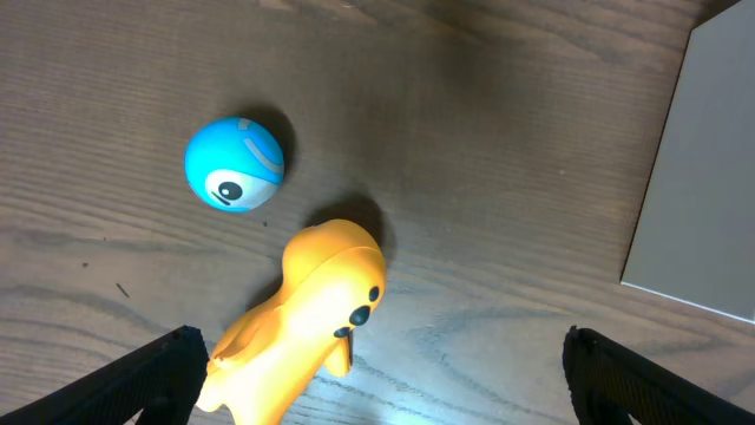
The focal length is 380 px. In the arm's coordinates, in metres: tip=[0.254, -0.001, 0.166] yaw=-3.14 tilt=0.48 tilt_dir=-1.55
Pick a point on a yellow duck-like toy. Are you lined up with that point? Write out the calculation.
Yellow duck-like toy: pixel (287, 338)
Where the gripper would land: (380, 278)
Error right in the image ≈ -0.050 m
Error up in the image ≈ -0.032 m
Image right, in the arm's axes = (cos(yaw), sin(yaw)) = (cos(-3.14), sin(-3.14)) = (-1.000, -0.002)
Image up, in the arm's axes = (-sin(yaw), cos(yaw)) = (0.002, -1.000)
Move = error right × image right + error up × image up = -0.050 × (-1.000, -0.002) + (-0.032) × (0.002, -1.000) = (0.050, 0.032) m
Goal = tip + move = (0.254, -0.001) + (0.050, 0.032) = (0.304, 0.031) m
Distance to move = √(0.050² + 0.032²) = 0.059 m
Lined up (within 0.02 m)? 0.059 ≥ 0.02, so no
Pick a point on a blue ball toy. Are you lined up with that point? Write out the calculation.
Blue ball toy: pixel (234, 155)
Where the gripper would land: (380, 278)
Error right in the image ≈ -0.084 m
Error up in the image ≈ 0.069 m
Image right, in the arm's axes = (cos(yaw), sin(yaw)) = (cos(-3.14), sin(-3.14)) = (-1.000, -0.002)
Image up, in the arm's axes = (-sin(yaw), cos(yaw)) = (0.002, -1.000)
Move = error right × image right + error up × image up = -0.084 × (-1.000, -0.002) + 0.069 × (0.002, -1.000) = (0.084, -0.069) m
Goal = tip + move = (0.254, -0.001) + (0.084, -0.069) = (0.338, -0.070) m
Distance to move = √(0.084² + (-0.069)²) = 0.109 m
Lined up (within 0.02 m)? 0.109 ≥ 0.02, so no
